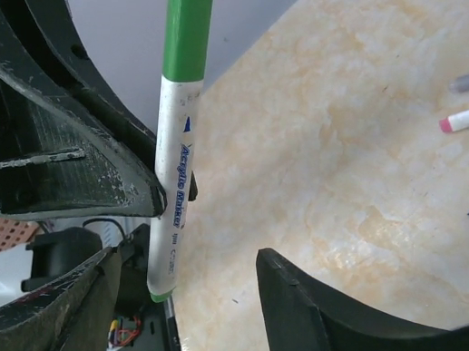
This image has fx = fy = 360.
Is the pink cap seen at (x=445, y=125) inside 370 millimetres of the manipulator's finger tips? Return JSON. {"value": true}
